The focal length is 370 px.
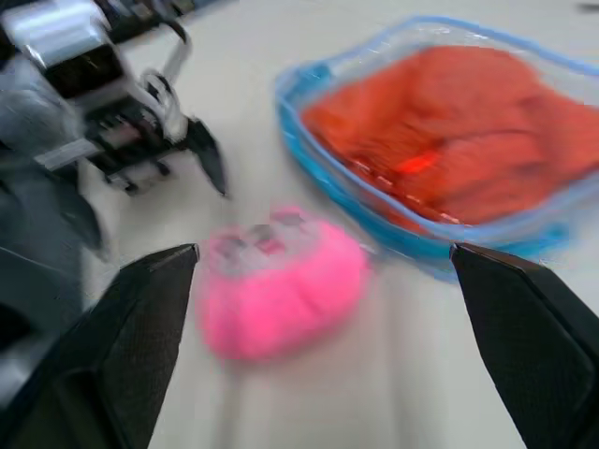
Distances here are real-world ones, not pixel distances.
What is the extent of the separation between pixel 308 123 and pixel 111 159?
143 mm

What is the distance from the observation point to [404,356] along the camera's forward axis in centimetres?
19.6

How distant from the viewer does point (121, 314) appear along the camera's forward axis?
0.203 ft

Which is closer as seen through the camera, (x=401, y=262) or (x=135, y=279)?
(x=135, y=279)

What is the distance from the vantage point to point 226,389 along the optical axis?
0.207 m

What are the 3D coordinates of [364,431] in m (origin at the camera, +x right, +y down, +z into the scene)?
(0.033, 0.100, 0.178)

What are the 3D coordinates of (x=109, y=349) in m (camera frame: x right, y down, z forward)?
(-0.028, 0.019, 0.056)

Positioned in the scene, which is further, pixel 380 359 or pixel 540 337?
pixel 380 359

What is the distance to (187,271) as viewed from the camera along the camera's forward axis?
0.312ft

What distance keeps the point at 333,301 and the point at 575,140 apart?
176 millimetres

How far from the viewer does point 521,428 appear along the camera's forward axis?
6.9 cm

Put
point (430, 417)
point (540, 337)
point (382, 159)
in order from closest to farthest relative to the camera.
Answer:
point (540, 337) → point (430, 417) → point (382, 159)

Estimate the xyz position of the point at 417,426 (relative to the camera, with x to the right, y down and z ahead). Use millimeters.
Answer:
(57, 95, 173)

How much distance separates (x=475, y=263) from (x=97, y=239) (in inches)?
9.33

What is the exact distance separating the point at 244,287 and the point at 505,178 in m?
0.164

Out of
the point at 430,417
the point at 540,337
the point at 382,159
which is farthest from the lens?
the point at 382,159

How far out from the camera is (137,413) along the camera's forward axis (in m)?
0.064

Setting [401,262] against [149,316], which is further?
[401,262]

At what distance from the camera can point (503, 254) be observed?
8.3 centimetres

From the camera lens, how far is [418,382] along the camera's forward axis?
0.186m

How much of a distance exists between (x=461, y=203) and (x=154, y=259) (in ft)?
0.613

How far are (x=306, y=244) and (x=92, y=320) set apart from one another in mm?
150

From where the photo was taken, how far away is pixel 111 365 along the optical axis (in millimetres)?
56
